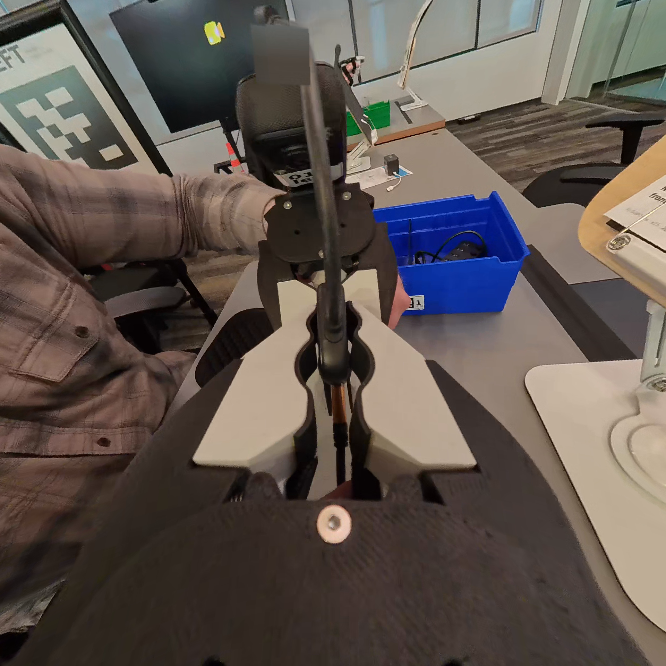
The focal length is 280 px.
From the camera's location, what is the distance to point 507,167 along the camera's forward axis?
8.641ft

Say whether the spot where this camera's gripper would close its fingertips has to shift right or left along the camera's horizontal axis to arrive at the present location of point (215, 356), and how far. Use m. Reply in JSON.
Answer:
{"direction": "left", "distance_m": 0.197}

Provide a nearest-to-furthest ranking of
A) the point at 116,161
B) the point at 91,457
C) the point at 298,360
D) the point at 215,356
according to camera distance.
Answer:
1. the point at 298,360
2. the point at 91,457
3. the point at 215,356
4. the point at 116,161

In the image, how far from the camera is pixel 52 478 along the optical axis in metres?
0.26

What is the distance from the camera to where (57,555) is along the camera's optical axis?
10.93 inches

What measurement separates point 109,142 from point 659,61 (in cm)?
585.8

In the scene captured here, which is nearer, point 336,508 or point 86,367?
point 336,508

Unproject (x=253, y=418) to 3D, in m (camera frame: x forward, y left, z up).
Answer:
(0.074, 0.021, -0.023)

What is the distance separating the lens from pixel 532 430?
0.29 m

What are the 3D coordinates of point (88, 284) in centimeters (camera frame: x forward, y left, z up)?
(36.1, 31.6, 6.3)

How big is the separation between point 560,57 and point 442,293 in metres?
5.34

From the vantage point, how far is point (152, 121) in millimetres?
4033

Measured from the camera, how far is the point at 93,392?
32.4 centimetres

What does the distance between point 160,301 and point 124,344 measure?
0.910ft

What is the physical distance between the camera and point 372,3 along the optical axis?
3489 millimetres

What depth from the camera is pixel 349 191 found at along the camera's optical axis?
0.19 metres

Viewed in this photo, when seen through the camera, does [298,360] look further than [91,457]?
No

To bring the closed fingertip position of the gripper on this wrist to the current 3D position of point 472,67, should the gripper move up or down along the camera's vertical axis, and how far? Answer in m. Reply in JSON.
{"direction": "up", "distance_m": 3.559}

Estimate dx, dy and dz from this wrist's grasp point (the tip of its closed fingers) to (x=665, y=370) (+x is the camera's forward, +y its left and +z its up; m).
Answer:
(0.111, -0.313, -0.050)

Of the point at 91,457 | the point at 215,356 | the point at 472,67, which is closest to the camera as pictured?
the point at 91,457

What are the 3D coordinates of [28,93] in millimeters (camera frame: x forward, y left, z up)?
(490, 534, 420)

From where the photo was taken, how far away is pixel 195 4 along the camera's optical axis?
2.59 m

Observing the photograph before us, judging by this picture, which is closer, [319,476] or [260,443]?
[260,443]

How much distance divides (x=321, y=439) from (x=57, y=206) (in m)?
0.39

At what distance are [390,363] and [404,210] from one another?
50.7 cm

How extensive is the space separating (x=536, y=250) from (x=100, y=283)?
1892 millimetres

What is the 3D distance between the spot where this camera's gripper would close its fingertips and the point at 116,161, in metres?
0.70
